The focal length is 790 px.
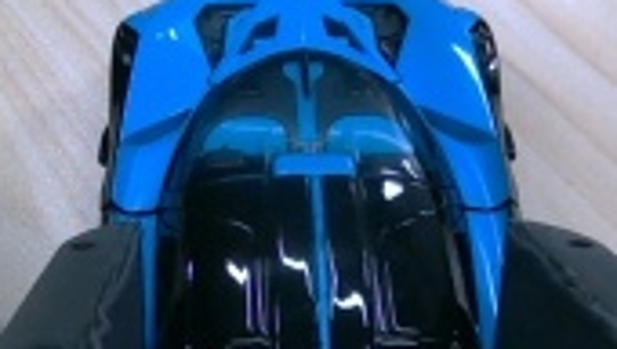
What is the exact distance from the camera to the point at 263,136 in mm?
106

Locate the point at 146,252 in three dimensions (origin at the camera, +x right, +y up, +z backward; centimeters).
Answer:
(-2.1, -1.0, -10.0)

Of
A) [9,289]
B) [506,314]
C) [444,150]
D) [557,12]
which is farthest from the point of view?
[557,12]

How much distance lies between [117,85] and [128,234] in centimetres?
4.2

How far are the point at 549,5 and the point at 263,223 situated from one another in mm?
112

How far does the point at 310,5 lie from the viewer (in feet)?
0.46

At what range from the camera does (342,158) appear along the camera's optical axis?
97 mm

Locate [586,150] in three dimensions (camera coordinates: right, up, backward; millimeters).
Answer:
(53, 4, -157)

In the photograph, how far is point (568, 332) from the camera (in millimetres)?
78

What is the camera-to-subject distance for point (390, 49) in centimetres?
13.0

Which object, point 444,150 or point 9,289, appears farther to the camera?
point 9,289

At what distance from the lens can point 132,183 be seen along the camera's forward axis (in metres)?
0.11

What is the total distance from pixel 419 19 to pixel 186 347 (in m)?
0.07

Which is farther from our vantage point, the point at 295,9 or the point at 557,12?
the point at 557,12

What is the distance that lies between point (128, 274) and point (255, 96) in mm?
41

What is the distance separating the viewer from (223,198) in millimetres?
96

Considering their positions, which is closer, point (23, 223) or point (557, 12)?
point (23, 223)

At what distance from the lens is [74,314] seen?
7.3 cm

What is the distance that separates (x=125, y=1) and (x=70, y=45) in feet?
0.06

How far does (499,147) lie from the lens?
4.42 inches

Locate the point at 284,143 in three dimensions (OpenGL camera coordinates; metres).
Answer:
(-0.003, 0.004, -0.104)

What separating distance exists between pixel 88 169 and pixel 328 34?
54 millimetres

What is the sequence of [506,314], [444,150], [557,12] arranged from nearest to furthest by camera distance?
[506,314]
[444,150]
[557,12]
